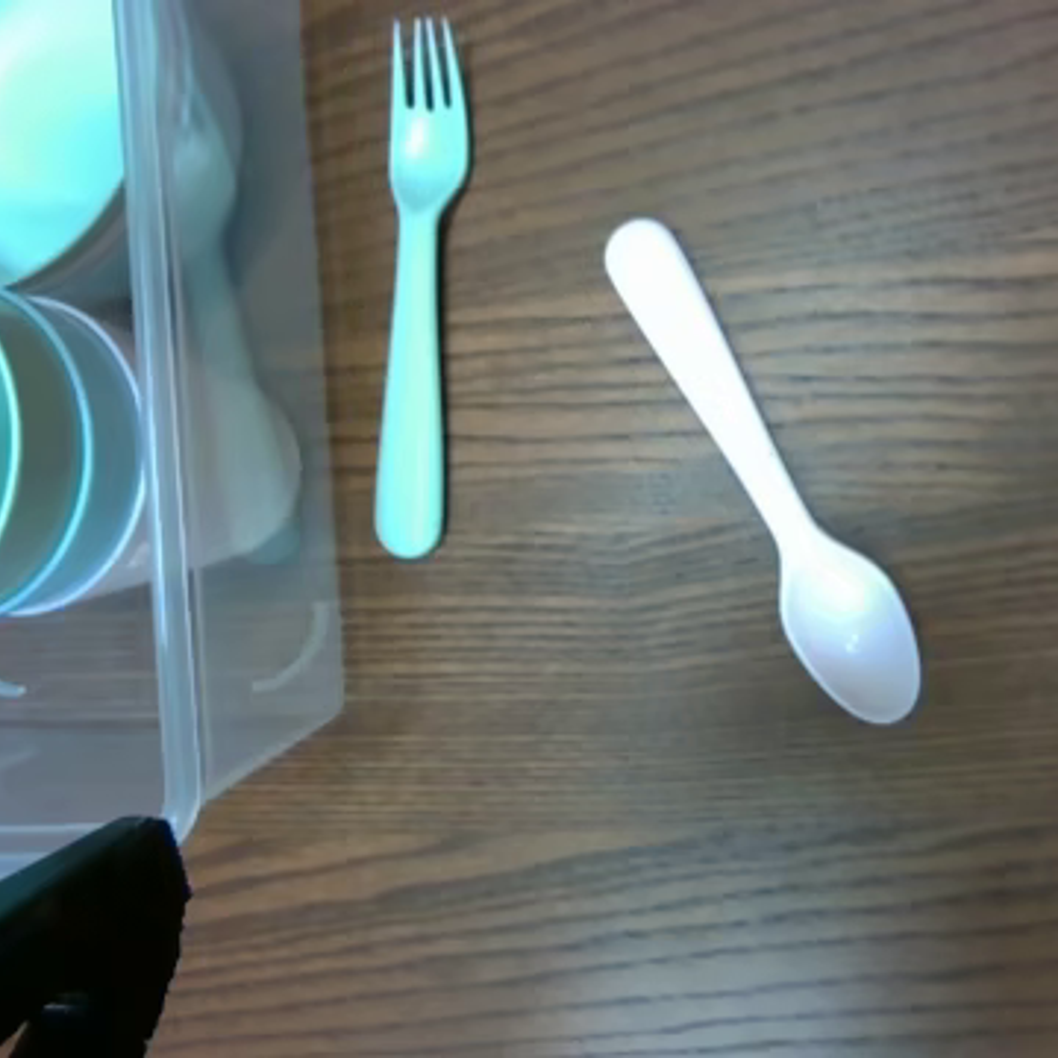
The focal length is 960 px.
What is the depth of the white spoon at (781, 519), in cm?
27.5
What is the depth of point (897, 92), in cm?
26.8
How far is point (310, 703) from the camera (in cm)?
30.1
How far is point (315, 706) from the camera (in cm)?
30.3
